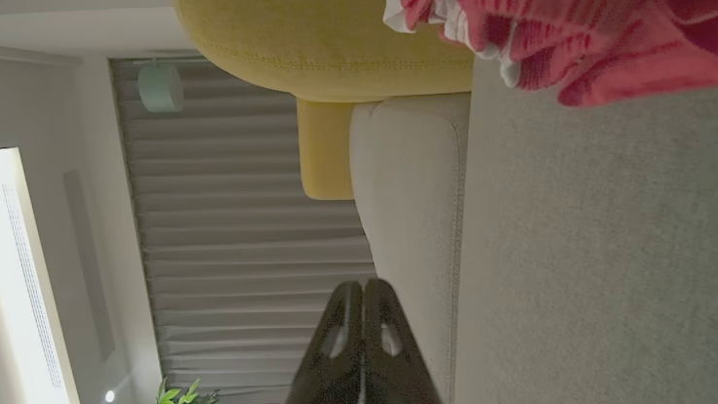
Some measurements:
Operator: Is the point at [393, 263] more remote from the camera than the point at [618, 223]? Format: JSON
Robot: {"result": true}
Operator: How far apart, point to point, are the point at [308, 265] and the point at [254, 295] in feet? Format: JSON
Robot: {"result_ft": 1.8}
Operator: Compute the norm of the vector from the point at [618, 223] to the point at [37, 68]. (Unit: feet) Format: JSON
Robot: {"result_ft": 12.8}
Operator: Hey, which is nearer the camera, the point at [5, 212] or the point at [541, 380]? Format: JSON
Robot: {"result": "point at [541, 380]"}
Operator: Where along the depth axis is the point at [37, 68], counting from the camera in feet? Format: JSON
Robot: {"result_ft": 10.7}
Operator: From this vantage point, how far off is the point at [308, 265] in feet? Format: JSON
Robot: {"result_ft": 13.6}
Operator: Is the gap between the camera and the point at [254, 295] smaller than 6.5 feet? Format: JSON
Robot: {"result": false}
